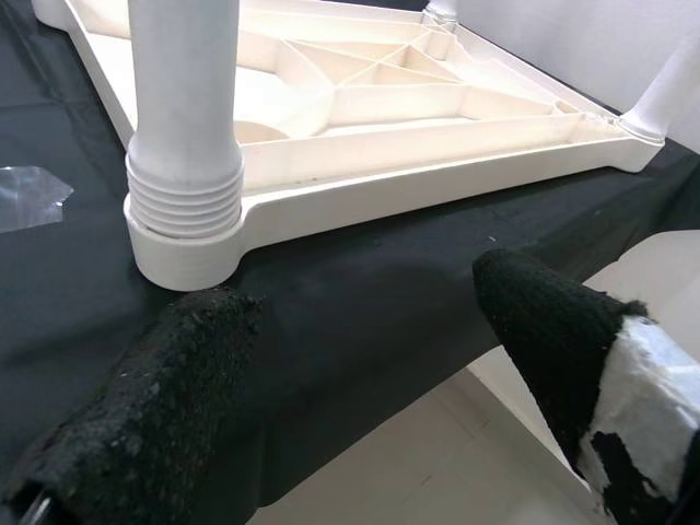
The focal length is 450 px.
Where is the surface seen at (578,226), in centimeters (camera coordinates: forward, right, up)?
(34.9, 17.6, 2.9)

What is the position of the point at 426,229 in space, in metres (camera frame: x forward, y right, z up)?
(0.285, 0.045, 0.022)

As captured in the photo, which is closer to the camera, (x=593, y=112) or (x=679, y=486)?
(x=679, y=486)

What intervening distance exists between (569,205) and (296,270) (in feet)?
0.83

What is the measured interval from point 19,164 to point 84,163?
0.03m

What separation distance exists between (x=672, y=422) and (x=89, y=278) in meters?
0.21

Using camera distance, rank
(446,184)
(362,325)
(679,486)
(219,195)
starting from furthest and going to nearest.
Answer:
(446,184) > (362,325) > (219,195) > (679,486)

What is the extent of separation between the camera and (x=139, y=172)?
6.23 inches

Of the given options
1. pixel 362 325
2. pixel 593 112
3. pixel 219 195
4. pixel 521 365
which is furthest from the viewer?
pixel 593 112

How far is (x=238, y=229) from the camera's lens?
0.19m

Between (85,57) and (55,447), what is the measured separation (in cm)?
33.8

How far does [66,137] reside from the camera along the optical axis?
0.27m

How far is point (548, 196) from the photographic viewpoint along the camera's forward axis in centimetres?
36.8

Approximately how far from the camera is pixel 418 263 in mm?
262

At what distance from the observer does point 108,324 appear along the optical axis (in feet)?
0.61

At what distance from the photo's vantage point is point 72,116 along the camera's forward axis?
28.1 centimetres

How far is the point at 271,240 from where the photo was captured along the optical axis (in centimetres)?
22.5

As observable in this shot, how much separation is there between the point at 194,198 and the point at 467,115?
1.144ft

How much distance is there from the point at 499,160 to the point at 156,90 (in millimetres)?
231

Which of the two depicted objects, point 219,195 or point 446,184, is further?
point 446,184

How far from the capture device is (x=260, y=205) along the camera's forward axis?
0.20 meters

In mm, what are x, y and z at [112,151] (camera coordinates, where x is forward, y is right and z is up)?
(264, -145, 67)

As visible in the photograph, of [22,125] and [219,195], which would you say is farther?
[22,125]
